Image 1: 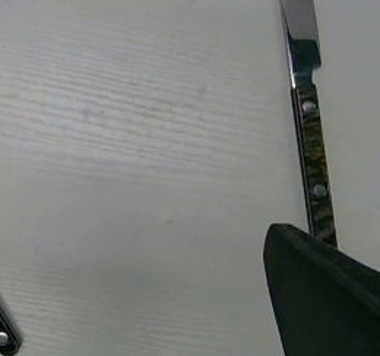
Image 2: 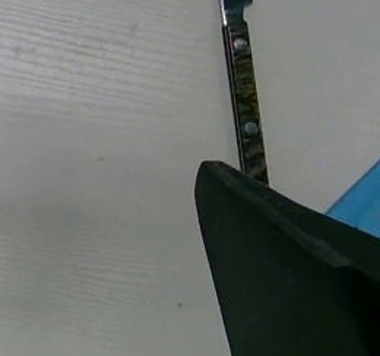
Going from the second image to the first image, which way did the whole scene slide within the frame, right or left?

right

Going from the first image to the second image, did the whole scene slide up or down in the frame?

up

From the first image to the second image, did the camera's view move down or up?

down

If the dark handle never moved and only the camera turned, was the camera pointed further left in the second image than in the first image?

no

